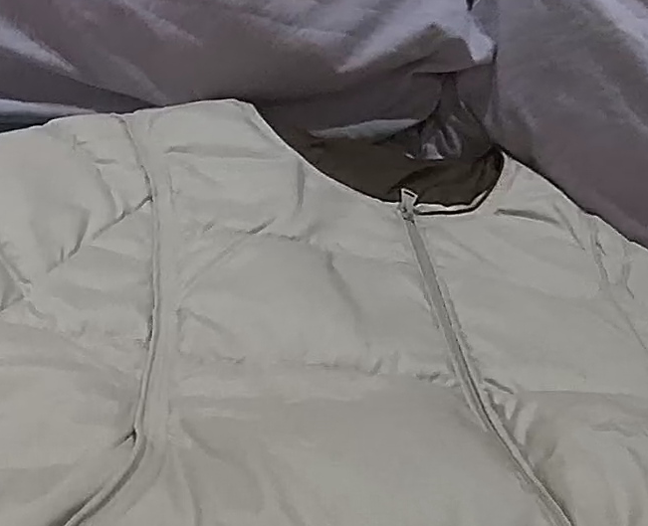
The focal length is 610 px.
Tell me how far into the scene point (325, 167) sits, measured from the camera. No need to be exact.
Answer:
I'd estimate 41 cm.
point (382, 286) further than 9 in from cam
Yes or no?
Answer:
Yes
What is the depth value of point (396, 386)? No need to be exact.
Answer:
I'd estimate 25 cm.
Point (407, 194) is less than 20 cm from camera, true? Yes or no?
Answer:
No
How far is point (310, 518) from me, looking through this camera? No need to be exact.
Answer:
I'd say 17 cm.
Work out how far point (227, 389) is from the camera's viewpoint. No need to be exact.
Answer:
Close to 23 cm.
